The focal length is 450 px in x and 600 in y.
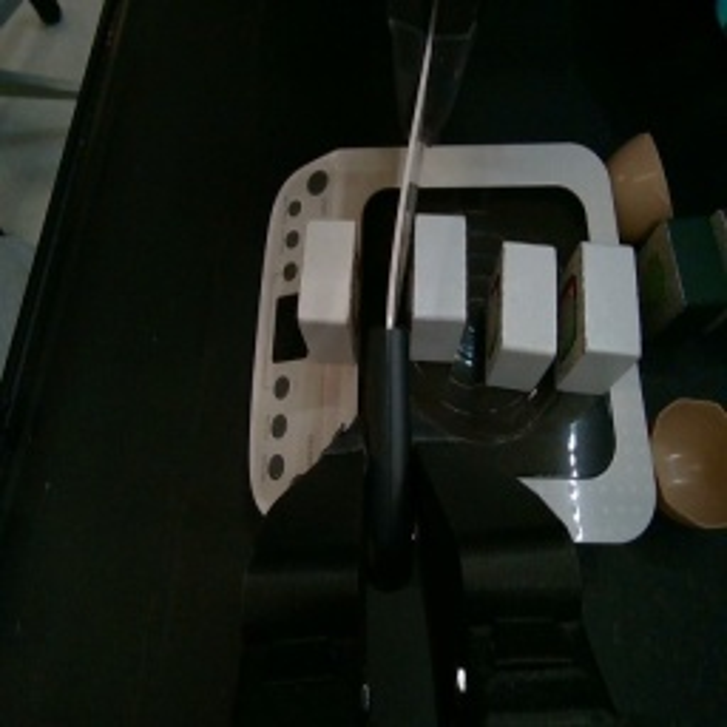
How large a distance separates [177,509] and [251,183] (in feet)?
0.534

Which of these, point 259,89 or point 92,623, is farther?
point 259,89

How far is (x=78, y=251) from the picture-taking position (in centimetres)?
29.3

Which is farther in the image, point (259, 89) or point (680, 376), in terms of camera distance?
point (259, 89)

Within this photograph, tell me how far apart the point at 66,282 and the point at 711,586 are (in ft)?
1.262

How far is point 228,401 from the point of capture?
0.251 metres

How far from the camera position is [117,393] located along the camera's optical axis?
10.16 inches

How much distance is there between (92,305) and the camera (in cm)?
27.9

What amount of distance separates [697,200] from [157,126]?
0.355 m

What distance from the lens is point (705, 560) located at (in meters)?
0.212

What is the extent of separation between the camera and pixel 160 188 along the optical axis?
0.303 metres

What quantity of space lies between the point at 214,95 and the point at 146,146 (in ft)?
0.185

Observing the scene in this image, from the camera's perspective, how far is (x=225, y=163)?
30.4 cm

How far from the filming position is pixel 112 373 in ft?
0.861

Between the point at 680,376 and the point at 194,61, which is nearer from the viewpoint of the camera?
the point at 680,376

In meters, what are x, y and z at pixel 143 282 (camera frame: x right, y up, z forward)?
(-0.139, 0.039, 0.280)

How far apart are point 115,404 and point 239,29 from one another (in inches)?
9.33

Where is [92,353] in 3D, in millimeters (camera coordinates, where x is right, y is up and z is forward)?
(-164, 5, 268)

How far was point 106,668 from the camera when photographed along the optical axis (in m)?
0.214

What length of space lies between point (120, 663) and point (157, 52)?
324 mm

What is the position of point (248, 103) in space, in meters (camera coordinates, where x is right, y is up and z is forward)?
(-0.083, 0.141, 0.320)
